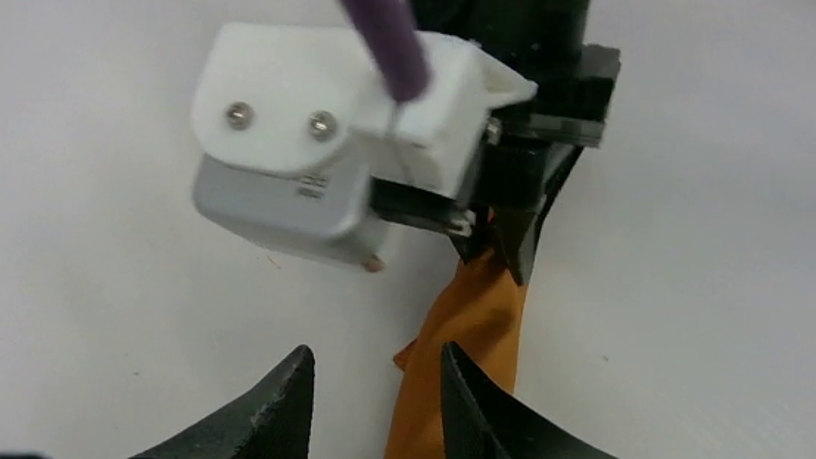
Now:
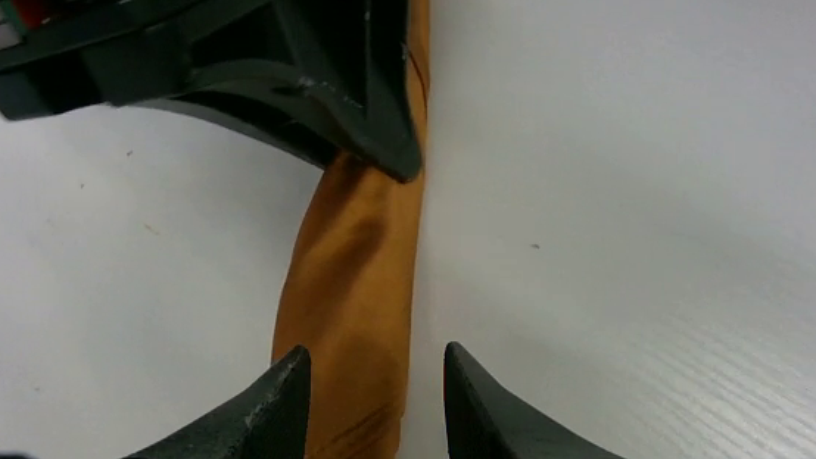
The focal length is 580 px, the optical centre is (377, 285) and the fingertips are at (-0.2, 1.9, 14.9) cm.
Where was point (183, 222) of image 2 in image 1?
[305, 265]
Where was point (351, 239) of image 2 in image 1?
[488, 318]
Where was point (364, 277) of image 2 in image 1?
[496, 350]
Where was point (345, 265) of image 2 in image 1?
[482, 338]
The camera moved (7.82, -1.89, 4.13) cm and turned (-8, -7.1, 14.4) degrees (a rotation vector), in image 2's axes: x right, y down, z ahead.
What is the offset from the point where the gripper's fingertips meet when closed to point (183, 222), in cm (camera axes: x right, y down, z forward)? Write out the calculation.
Same point in image 1: (305, 265)
Lens distortion: small
With the camera's turn undone = (305, 265) rotated by (8, 7.1, -14.4) degrees = (363, 194)
Parallax in x = 363 - 183 = 180 px
Pixels from centre = 363 - 377 = -14 px
Depth = (focal length * move right - pixels from centre * move ahead) / parallax = (580 * 7.82 - (-14) * 4.13) / 180 = (4535.6 - (-57.82)) / 180 = 4593.42 / 180 = 25.5 cm
Right of the camera = (x - centre x) * depth / focal length = (183 - 377) * 25.5 / 580 = -8.5 cm
Down from the camera = (y - centre y) * depth / focal length = (222 - 285) * 25.5 / 580 = -2.8 cm
From the fingertips = (right, down, depth) - fingertips = (-8.5, -2.8, 25.5) - (-0.2, 1.9, 14.9) = (-8.3, -4.7, 10.6) cm
Would closing now pinch that exact spot? no
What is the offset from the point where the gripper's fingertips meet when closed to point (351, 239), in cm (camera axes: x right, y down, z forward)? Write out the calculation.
Same point in image 1: (488, 318)
Lens distortion: small
With the camera's turn undone = (488, 318) rotated by (8, 7.1, -14.4) degrees = (559, 198)
Parallax in x = 559 - 351 = 208 px
Pixels from centre = 559 - 377 = 182 px
Depth = (focal length * move right - pixels from centre * move ahead) / parallax = (580 * 7.82 - 182 * 4.13) / 208 = (4535.6 - 751.66) / 208 = 3783.94 / 208 = 18.2 cm
Right of the camera = (x - centre x) * depth / focal length = (351 - 377) * 18.2 / 580 = -0.8 cm
Down from the camera = (y - centre y) * depth / focal length = (239 - 285) * 18.2 / 580 = -1.4 cm
From the fingertips = (right, down, depth) - fingertips = (-0.8, -1.4, 18.2) - (-0.2, 1.9, 14.9) = (-0.6, -3.3, 3.3) cm
Would closing now pinch that exact spot? no
